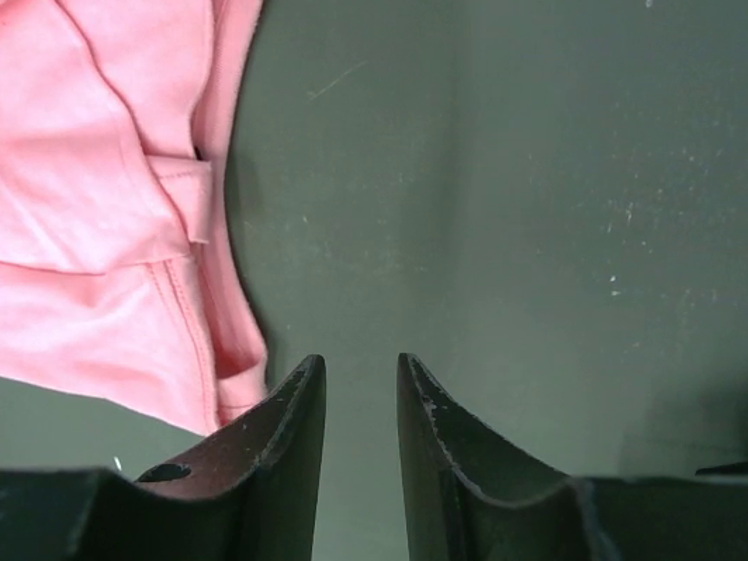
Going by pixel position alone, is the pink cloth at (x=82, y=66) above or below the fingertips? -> Above
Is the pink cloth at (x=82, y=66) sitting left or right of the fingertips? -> Left
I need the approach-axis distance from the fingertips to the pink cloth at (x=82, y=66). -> Around 98 mm
